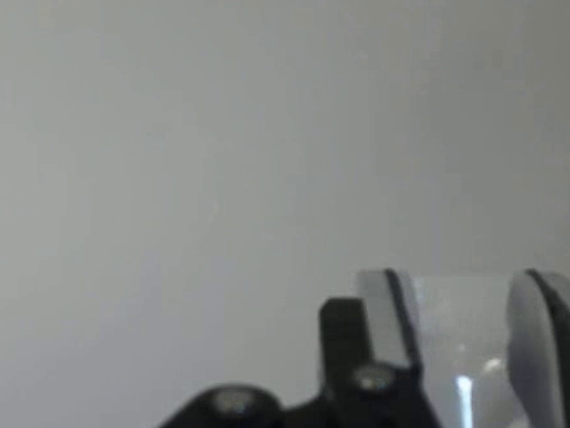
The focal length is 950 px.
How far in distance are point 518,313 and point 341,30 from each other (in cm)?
68.5

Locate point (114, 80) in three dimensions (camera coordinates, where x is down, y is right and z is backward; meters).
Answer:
(-0.096, -0.122, -0.681)

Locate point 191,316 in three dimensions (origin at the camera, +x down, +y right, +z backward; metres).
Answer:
(0.073, -0.066, -0.672)

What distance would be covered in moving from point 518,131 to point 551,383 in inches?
31.92

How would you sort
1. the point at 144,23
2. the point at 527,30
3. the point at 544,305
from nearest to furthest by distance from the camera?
the point at 544,305, the point at 144,23, the point at 527,30

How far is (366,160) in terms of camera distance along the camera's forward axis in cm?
80.4

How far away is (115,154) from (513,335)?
53.2cm

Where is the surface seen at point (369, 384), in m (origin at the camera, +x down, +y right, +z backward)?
(0.023, 0.011, -0.126)

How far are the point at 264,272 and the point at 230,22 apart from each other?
7.92 inches

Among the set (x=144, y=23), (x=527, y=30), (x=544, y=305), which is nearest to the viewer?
(x=544, y=305)

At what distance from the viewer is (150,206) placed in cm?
67.4

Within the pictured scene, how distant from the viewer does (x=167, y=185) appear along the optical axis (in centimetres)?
68.6

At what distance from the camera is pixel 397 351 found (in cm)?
13.6

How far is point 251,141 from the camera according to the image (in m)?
0.74

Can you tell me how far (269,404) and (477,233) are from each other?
0.76 metres

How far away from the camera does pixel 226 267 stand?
2.295ft

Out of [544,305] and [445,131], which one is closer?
[544,305]

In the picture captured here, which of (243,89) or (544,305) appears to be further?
(243,89)

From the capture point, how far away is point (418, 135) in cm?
84.8

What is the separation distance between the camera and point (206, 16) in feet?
2.43

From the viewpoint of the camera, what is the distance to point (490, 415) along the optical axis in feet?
0.58

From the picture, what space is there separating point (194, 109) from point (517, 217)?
348 mm

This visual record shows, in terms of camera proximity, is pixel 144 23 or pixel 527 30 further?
pixel 527 30
